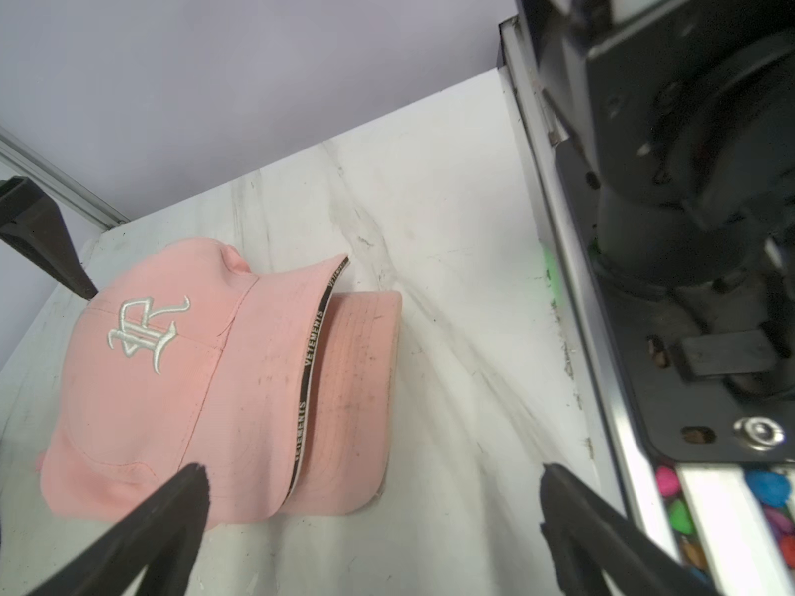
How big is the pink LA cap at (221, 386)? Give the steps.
Actual size ≈ 18.4 cm
Opposite edges: (208, 526), (234, 249)
Size in pixels = √((234 − 208)² + (526 − 249)²) = 278 px
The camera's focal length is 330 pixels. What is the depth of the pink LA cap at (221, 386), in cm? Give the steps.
Depth = focal length × actual size / size in pixels = 330 × 18.4 / 278 = 21.8 cm
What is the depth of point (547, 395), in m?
0.176
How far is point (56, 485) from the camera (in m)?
0.230
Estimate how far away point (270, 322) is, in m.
0.211
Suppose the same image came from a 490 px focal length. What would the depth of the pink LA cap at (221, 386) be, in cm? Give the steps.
Depth = focal length × actual size / size in pixels = 490 × 18.4 / 278 = 32.4 cm
